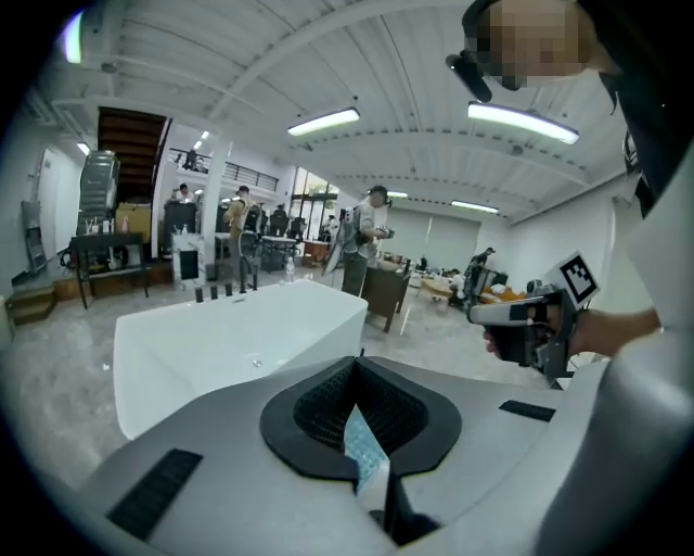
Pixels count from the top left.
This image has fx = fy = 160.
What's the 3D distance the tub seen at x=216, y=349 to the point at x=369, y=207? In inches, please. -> 67.4
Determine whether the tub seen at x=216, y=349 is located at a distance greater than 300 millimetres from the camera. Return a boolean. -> true
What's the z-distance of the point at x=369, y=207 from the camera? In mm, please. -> 1674
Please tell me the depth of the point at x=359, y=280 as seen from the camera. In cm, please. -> 188.6
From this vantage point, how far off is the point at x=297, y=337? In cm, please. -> 72.8
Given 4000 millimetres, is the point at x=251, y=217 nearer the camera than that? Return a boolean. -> true
